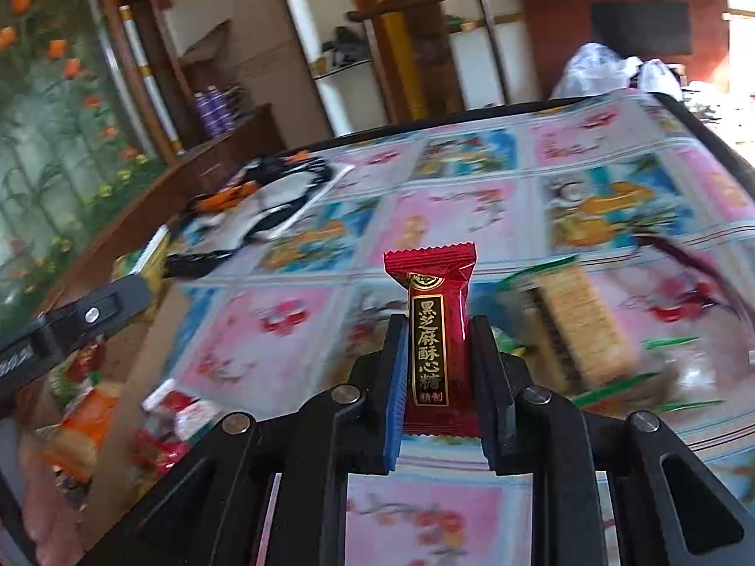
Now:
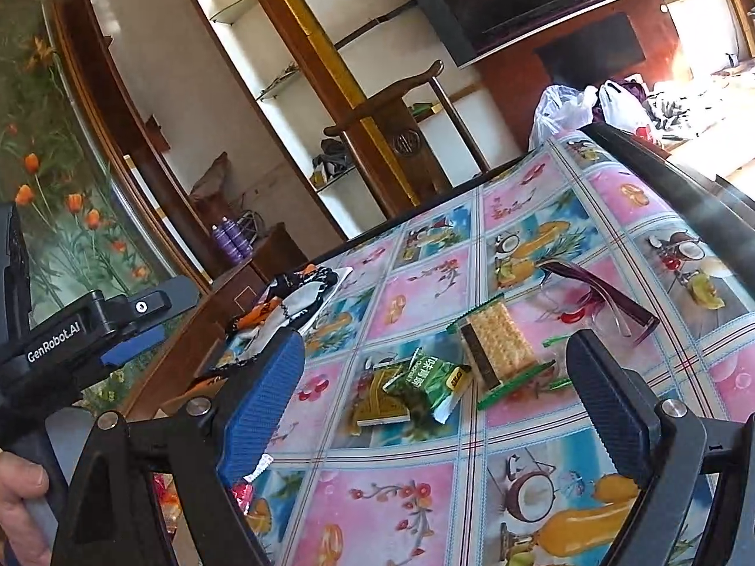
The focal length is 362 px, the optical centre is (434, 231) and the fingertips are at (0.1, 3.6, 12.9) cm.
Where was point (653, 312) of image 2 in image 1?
out of view
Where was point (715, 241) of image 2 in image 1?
out of view
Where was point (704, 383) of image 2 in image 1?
out of view
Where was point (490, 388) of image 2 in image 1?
[577, 394]
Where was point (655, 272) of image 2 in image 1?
out of view
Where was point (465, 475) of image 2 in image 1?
[520, 511]
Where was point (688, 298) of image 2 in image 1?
out of view
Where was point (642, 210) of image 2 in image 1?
[742, 210]
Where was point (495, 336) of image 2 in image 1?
[578, 316]
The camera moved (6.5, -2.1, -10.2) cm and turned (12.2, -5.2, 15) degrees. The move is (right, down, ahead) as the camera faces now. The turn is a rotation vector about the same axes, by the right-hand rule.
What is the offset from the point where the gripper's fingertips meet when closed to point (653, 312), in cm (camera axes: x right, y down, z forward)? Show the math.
In image 1: out of view, so can't triangulate
Depth by eye ≈ 21.1 cm
Right of the camera ≈ 15.1 cm
Down from the camera ≈ 5.5 cm
Offset = (right, down, depth) − fingertips = (15.1, 5.5, 21.1) − (0.1, 3.6, 12.9) = (15.0, 1.9, 8.2) cm
If I closed now, would that point be between the fingertips? no
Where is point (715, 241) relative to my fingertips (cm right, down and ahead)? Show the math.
In image 1: out of view, so can't triangulate
Depth by eye ≈ 22.4 cm
Right of the camera ≈ 22.5 cm
Down from the camera ≈ 0.7 cm
Offset = (right, down, depth) − fingertips = (22.5, 0.7, 22.4) − (0.1, 3.6, 12.9) = (22.4, -2.9, 9.5) cm
If I closed now, would that point be between the fingertips? no
